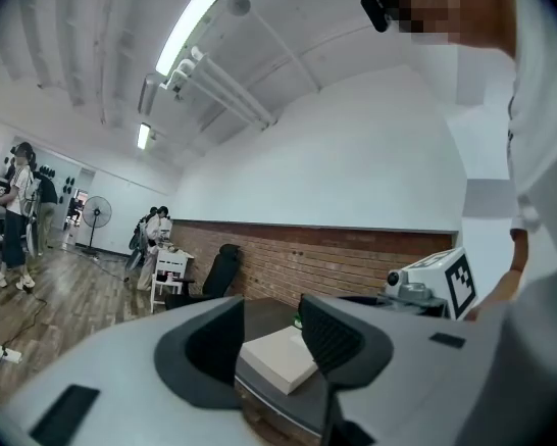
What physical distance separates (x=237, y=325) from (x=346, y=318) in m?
0.06

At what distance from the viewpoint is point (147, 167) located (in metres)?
3.42

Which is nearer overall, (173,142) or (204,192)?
(204,192)

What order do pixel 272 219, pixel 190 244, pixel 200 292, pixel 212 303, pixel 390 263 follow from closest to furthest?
pixel 212 303 < pixel 390 263 < pixel 272 219 < pixel 200 292 < pixel 190 244

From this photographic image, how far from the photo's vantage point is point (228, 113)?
6.849 ft

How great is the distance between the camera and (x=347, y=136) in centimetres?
110.8

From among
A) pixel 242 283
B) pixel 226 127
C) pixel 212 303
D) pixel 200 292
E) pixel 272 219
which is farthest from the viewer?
pixel 226 127

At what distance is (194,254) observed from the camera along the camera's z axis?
102.00 inches

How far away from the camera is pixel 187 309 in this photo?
6.5cm

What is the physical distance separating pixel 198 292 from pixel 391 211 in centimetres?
267.5

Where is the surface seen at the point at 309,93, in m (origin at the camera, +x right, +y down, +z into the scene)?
(0.399, -1.602, 1.545)

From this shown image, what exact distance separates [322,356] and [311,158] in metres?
1.41

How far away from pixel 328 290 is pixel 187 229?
3230mm

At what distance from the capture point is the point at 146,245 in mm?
2176

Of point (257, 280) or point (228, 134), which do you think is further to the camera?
point (228, 134)

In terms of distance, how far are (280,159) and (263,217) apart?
0.64m

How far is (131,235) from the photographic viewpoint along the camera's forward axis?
3196 millimetres

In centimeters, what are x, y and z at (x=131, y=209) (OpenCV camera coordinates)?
(-399.5, -33.7, 317.7)

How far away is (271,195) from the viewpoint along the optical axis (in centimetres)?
148.9

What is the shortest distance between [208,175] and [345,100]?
2571 mm

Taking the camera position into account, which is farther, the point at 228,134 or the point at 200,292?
the point at 228,134

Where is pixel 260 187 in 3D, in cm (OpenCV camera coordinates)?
(-19.2, -38.7, 162.8)

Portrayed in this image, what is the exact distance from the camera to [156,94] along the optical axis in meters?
1.34
